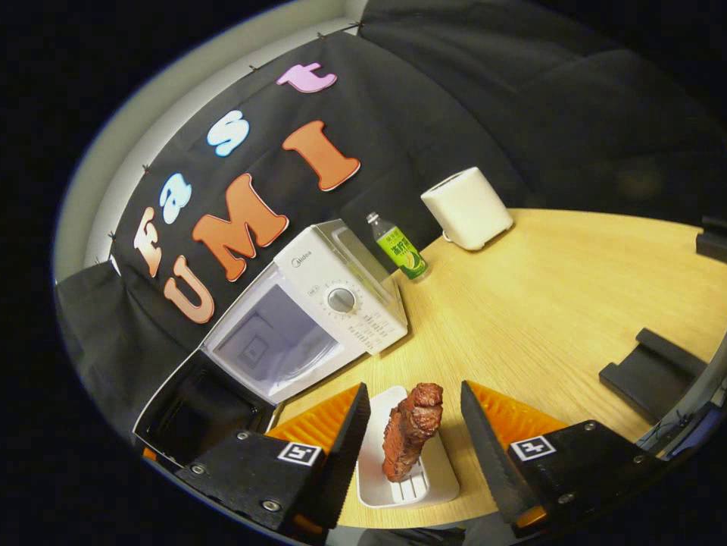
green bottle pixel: (399, 249)
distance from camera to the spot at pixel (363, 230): 84.6 cm
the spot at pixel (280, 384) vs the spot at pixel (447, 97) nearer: The spot at pixel (280, 384)
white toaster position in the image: (467, 208)
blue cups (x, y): Not in view
